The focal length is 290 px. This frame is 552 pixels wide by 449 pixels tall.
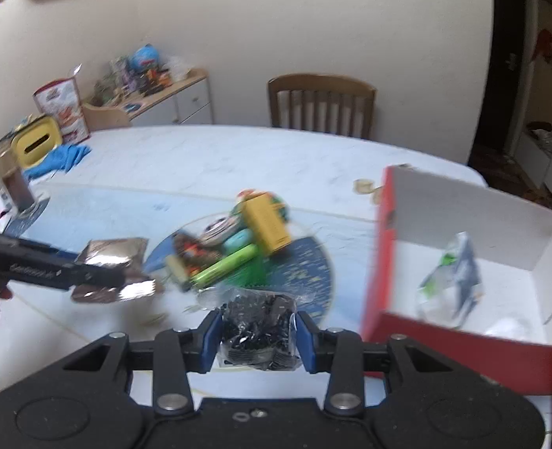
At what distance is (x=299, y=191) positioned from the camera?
0.487 m

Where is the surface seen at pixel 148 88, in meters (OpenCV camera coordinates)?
(-0.538, -0.598, 1.083)

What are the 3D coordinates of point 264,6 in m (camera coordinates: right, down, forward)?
(-0.034, -0.948, 1.014)

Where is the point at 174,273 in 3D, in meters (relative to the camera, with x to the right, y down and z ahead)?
(-0.121, 0.057, 0.331)

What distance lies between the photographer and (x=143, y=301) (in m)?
0.320

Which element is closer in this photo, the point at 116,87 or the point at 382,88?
the point at 116,87

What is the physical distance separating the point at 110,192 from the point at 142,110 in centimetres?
51.5

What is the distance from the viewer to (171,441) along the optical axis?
0.131 ft

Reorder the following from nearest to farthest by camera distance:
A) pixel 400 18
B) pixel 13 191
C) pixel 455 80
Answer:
pixel 13 191 < pixel 400 18 < pixel 455 80

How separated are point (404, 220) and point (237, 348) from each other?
12.14 inches

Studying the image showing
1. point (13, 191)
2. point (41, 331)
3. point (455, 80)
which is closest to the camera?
point (41, 331)

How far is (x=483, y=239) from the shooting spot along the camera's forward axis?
1.094 ft

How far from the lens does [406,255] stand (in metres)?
0.364

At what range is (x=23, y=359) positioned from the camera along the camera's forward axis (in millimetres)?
239

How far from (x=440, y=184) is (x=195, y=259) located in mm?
315

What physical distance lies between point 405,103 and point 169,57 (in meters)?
1.124

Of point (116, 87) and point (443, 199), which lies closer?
point (443, 199)

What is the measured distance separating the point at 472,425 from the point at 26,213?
74.6cm

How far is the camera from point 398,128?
123.1 centimetres

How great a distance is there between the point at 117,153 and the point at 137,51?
33.57 inches

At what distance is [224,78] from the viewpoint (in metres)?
1.279

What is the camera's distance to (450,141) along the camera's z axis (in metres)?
1.183

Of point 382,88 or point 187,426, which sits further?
point 382,88
